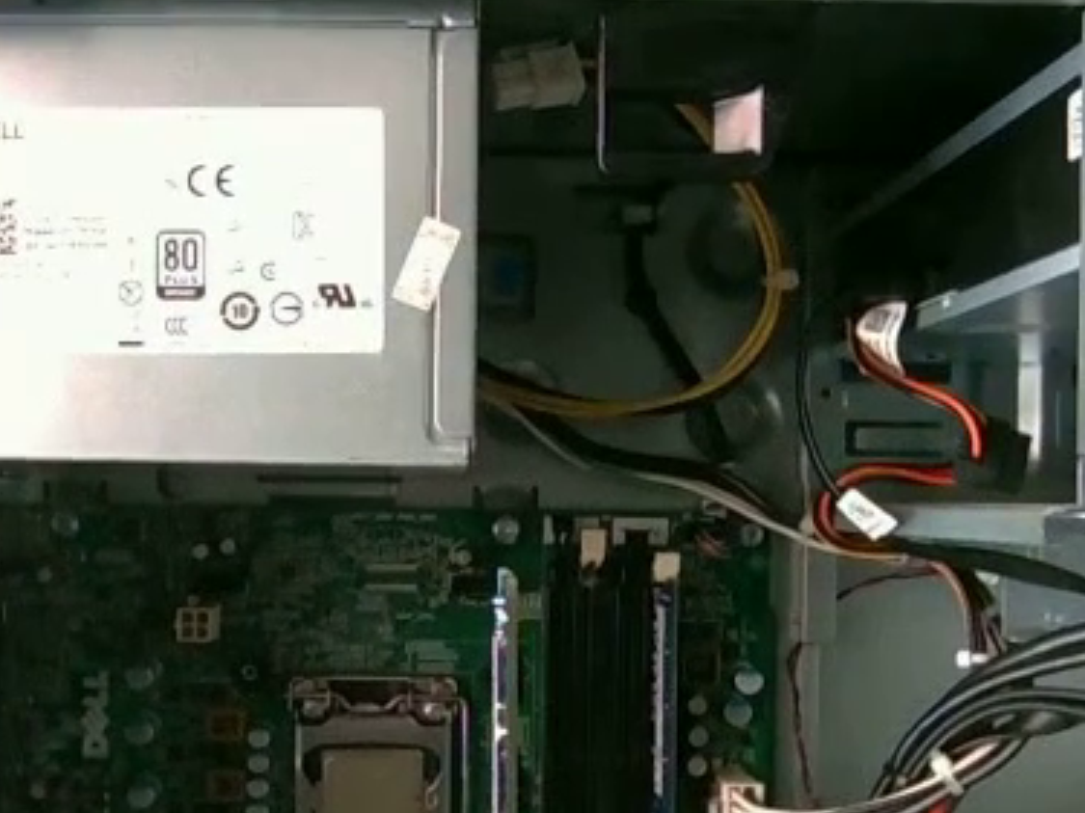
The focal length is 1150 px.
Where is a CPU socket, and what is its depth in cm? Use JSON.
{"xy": [374, 739], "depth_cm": 34.0}
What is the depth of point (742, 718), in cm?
33.5
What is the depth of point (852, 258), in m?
0.324
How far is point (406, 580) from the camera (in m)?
0.343
